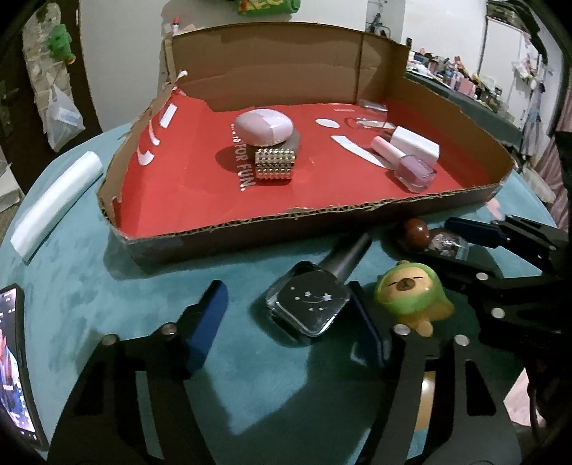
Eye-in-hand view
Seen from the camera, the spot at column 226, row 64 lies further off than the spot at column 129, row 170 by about 13 centimeters.
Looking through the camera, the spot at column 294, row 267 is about 11 centimeters away.
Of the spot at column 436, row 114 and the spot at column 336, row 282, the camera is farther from the spot at column 436, row 114.
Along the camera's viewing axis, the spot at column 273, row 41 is 22 centimeters out.
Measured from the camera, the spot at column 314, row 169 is 19 centimeters away.
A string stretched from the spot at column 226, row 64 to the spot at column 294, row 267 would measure 29 centimeters.
